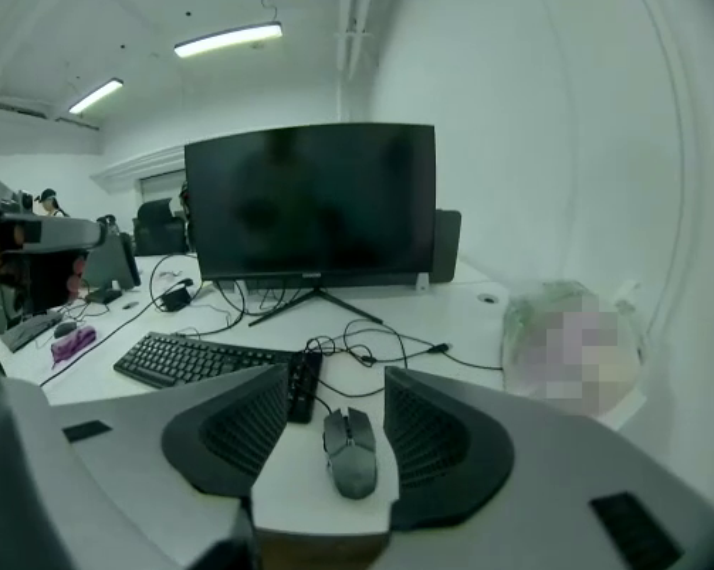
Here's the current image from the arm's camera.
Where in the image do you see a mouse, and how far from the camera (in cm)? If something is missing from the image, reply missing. (351,451), 21.0 cm
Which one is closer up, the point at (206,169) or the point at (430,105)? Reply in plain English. Checking the point at (206,169) against the point at (430,105), the one with less depth is the point at (206,169).
